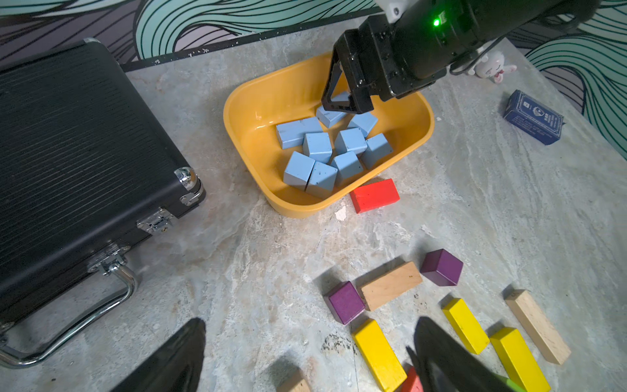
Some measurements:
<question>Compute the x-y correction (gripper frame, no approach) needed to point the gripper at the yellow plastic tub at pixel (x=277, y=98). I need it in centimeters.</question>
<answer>Left: 4.3 centimeters / up: 6.8 centimeters.</answer>
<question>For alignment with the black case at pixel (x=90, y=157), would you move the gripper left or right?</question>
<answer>Left.</answer>
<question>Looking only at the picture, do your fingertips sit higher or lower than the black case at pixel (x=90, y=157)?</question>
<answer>Lower.</answer>
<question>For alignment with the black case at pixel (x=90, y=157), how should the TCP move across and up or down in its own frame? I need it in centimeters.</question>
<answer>Left: 20.1 centimeters / up: 3.0 centimeters.</answer>
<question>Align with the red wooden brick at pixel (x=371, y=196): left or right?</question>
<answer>Right.</answer>
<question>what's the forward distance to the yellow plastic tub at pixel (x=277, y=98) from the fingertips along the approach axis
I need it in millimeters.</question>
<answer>264 millimeters.</answer>
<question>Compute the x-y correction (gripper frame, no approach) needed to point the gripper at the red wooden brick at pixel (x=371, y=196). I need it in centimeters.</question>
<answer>Right: 8.1 centimeters / down: 3.9 centimeters.</answer>
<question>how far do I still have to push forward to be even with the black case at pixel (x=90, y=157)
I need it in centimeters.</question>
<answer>13.4 centimeters.</answer>
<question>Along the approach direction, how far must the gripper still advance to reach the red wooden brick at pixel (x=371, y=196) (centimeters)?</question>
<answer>19.7 centimeters.</answer>
